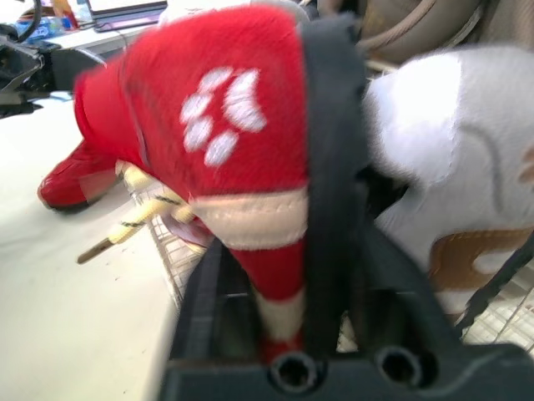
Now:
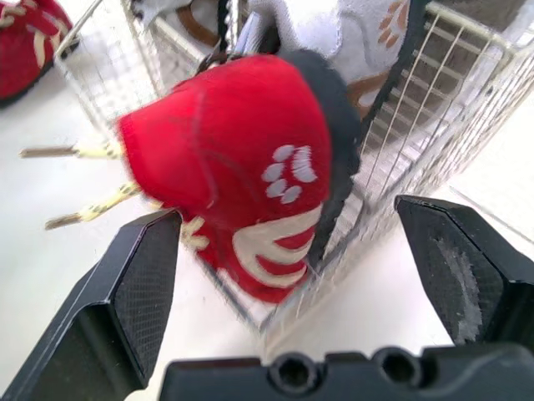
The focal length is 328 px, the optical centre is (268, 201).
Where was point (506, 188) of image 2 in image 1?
out of view
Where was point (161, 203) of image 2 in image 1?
moved
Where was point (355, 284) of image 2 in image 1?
out of view
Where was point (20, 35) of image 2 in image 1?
[99, 151]
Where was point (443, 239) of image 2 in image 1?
on the gripper
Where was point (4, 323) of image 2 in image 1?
out of view
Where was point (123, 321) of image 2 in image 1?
on the gripper
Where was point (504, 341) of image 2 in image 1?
on the gripper
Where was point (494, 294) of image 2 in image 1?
on the gripper
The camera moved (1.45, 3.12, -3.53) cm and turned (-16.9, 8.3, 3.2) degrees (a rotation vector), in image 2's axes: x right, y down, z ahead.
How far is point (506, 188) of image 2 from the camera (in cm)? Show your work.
Match in image 1: out of view, so can't triangulate
Depth ≈ 31.6 cm
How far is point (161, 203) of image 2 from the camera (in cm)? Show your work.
Match in image 1: it moved, so can't triangulate
Depth ≈ 9.5 cm
